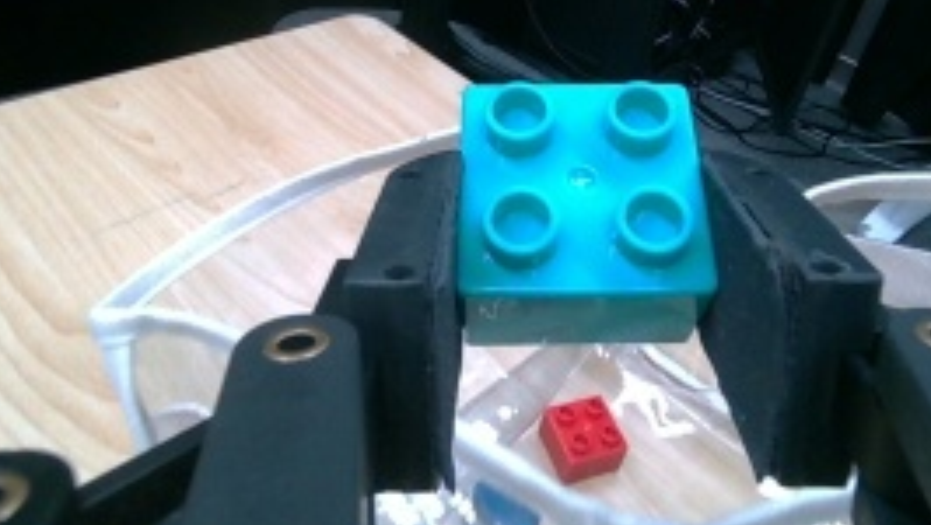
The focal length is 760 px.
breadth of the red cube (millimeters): 35
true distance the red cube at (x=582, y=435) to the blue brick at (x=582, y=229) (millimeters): 289
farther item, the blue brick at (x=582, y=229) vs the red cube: red cube
